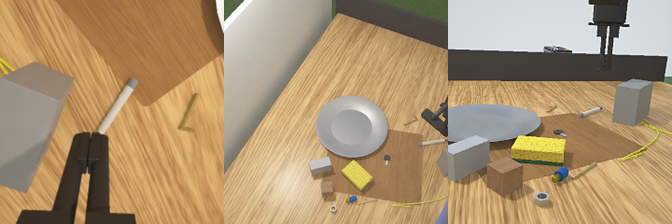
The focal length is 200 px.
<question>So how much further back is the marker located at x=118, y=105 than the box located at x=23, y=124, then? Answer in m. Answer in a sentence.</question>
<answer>Measured from the camera, the marker located at x=118, y=105 sits behind the box located at x=23, y=124 by 0.083m.</answer>
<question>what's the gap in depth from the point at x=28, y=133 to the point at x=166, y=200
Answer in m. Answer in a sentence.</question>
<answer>The extra depth of the point at x=166, y=200 over the point at x=28, y=133 is 0.168m.</answer>
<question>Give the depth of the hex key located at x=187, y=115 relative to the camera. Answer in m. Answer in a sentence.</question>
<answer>The photo places the hex key located at x=187, y=115 at a depth of 0.297m.</answer>
